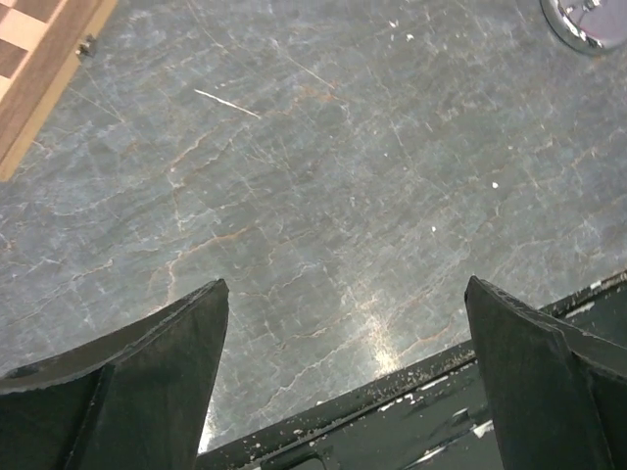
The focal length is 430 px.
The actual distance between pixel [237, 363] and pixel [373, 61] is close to 14.0 inches.
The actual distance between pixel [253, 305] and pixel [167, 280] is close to 3.2 inches.
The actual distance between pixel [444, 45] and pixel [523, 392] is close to 19.6 inches.
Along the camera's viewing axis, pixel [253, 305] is 16.1 inches out.
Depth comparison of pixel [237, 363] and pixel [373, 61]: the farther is pixel [373, 61].
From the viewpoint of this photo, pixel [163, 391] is 3.9 inches away.
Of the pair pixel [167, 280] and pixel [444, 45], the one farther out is pixel [444, 45].
